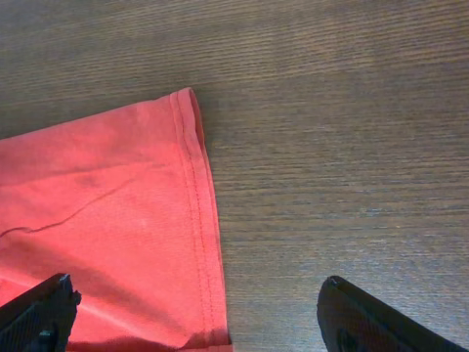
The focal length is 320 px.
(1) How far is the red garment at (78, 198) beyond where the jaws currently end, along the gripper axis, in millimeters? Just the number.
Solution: 118
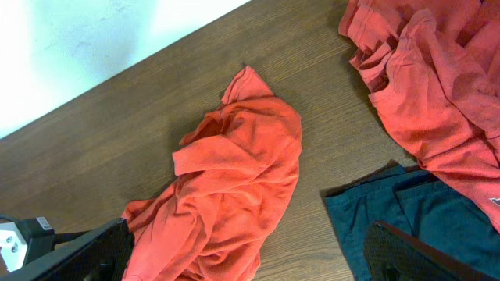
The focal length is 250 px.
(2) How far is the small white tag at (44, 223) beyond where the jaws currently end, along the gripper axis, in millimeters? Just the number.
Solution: 162
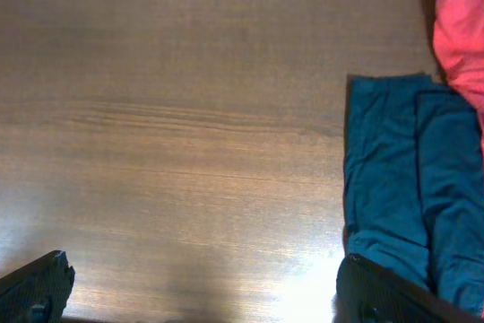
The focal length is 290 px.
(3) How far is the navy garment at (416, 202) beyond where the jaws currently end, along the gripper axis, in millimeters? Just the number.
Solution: 276
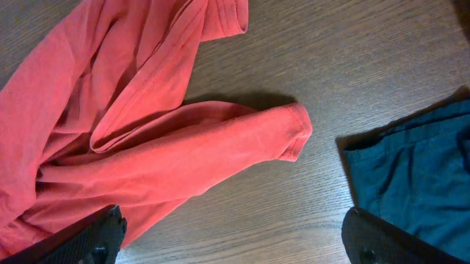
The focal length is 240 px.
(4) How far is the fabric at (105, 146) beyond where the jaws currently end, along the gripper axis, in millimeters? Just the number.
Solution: 126
